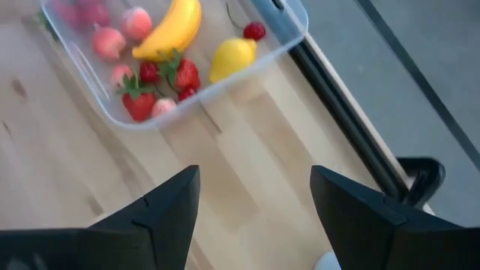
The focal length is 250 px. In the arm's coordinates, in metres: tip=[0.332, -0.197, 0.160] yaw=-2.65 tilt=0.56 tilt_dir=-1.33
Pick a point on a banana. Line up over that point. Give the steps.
Banana: pixel (172, 36)
Where the gripper would land: (226, 178)
Error right in the picture ≈ -0.061 m
Error up in the picture ≈ 0.142 m
Picture right, in the arm's axes = (cos(yaw), sin(yaw)) = (cos(-2.65), sin(-2.65)) = (-0.882, -0.472)
Picture up, in the arm's axes = (-sin(yaw), cos(yaw)) = (0.472, -0.882)
Move = error right × picture right + error up × picture up = -0.061 × (-0.882, -0.472) + 0.142 × (0.472, -0.882) = (0.121, -0.096) m
New position = tip + move = (0.332, -0.197) + (0.121, -0.096) = (0.453, -0.293) m
Distance to move = √(0.121² + (-0.096)²) = 0.154 m
Lined up before moving (within 0.02 m)? 0.154 ≥ 0.02, so no
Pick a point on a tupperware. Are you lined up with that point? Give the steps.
Tupperware: pixel (282, 14)
Where the gripper would land: (226, 178)
Error right in the picture ≈ 0.050 m
Error up in the picture ≈ 0.167 m
Picture right, in the arm's axes = (cos(yaw), sin(yaw)) = (cos(-2.65), sin(-2.65)) = (-0.882, -0.472)
Picture up, in the arm's axes = (-sin(yaw), cos(yaw)) = (0.472, -0.882)
Move = error right × picture right + error up × picture up = 0.050 × (-0.882, -0.472) + 0.167 × (0.472, -0.882) = (0.035, -0.171) m
New position = tip + move = (0.332, -0.197) + (0.035, -0.171) = (0.367, -0.368) m
Distance to move = √(0.035² + (-0.171)²) = 0.175 m
Lined up (within 0.02 m)? 0.175 ≥ 0.02, so no
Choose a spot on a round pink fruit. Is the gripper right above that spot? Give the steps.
Round pink fruit: pixel (137, 19)
Where the gripper would land: (226, 178)
Error right in the picture ≈ -0.096 m
Error up in the picture ≈ 0.157 m
Picture right, in the arm's axes = (cos(yaw), sin(yaw)) = (cos(-2.65), sin(-2.65)) = (-0.882, -0.472)
Picture up, in the arm's axes = (-sin(yaw), cos(yaw)) = (0.472, -0.882)
Move = error right × picture right + error up × picture up = -0.096 × (-0.882, -0.472) + 0.157 × (0.472, -0.882) = (0.159, -0.093) m
New position = tip + move = (0.332, -0.197) + (0.159, -0.093) = (0.491, -0.290) m
Distance to move = √(0.159² + (-0.093)²) = 0.184 m
Lined up (within 0.02 m)? 0.184 ≥ 0.02, so no
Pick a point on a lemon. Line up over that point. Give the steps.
Lemon: pixel (235, 53)
Where the gripper would land: (226, 178)
Error right in the picture ≈ 0.003 m
Error up in the picture ≈ 0.125 m
Picture right, in the arm's axes = (cos(yaw), sin(yaw)) = (cos(-2.65), sin(-2.65)) = (-0.882, -0.472)
Picture up, in the arm's axes = (-sin(yaw), cos(yaw)) = (0.472, -0.882)
Move = error right × picture right + error up × picture up = 0.003 × (-0.882, -0.472) + 0.125 × (0.472, -0.882) = (0.056, -0.112) m
New position = tip + move = (0.332, -0.197) + (0.056, -0.112) = (0.388, -0.309) m
Distance to move = √(0.056² + (-0.112)²) = 0.125 m
Lined up before moving (within 0.02 m)? 0.125 ≥ 0.02, so no
